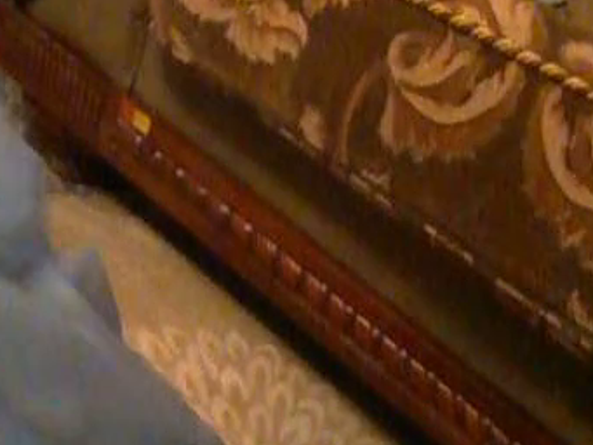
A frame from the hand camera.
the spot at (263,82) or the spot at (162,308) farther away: spot at (162,308)
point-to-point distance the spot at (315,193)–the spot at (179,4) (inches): 9
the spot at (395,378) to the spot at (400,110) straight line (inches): 10
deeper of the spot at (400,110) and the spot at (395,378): spot at (395,378)
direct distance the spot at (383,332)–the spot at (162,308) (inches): 12
